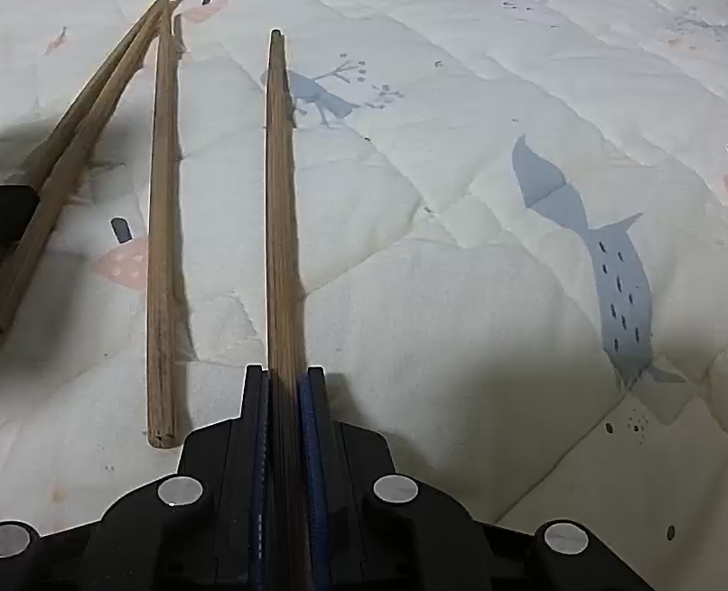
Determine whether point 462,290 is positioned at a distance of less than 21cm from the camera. yes
